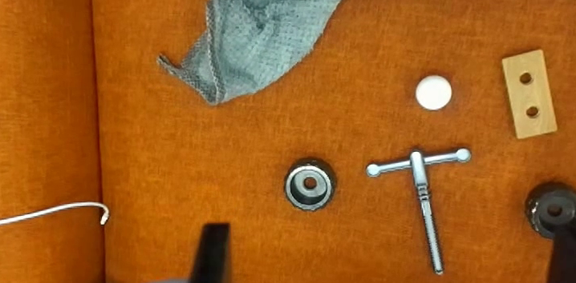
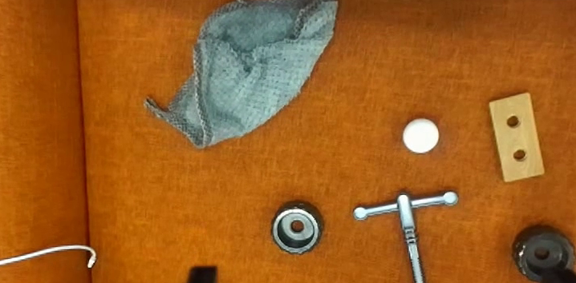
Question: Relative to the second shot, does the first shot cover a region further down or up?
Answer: Down

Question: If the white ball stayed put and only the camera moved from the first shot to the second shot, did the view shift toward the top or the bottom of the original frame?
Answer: The top

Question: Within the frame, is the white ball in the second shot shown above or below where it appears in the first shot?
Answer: Below

